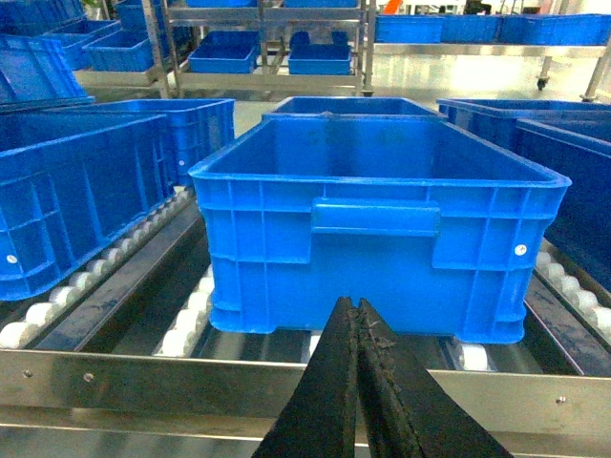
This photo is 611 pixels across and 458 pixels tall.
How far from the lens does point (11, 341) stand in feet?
1.256

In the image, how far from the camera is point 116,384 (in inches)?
13.24

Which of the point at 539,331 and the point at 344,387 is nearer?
the point at 344,387

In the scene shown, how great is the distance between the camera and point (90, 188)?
50.4 cm

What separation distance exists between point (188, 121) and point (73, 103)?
44.8cm

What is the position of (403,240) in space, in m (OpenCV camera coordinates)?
(0.075, 0.002, 0.324)

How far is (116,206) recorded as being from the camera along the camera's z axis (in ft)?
1.916

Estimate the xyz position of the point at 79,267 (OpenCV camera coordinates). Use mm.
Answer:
(-318, 40, 518)

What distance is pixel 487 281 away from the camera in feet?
1.112

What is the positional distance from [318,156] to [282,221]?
404mm

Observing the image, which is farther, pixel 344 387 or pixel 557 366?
pixel 557 366

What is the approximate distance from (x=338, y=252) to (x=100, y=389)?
24.5 cm

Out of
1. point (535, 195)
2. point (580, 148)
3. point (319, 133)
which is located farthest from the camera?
point (319, 133)

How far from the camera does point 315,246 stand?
33.1 cm

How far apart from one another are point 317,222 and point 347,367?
0.240 m

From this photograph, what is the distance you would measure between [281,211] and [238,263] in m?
0.066

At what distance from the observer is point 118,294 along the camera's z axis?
1.342ft

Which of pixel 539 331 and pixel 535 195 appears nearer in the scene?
pixel 535 195

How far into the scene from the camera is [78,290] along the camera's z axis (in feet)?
1.548

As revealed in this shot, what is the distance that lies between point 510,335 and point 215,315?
282 mm

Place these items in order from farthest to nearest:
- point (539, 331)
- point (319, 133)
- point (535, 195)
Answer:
1. point (319, 133)
2. point (539, 331)
3. point (535, 195)

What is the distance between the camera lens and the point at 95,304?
1.278ft

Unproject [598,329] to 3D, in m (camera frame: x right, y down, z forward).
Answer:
(0.310, 0.100, 0.419)
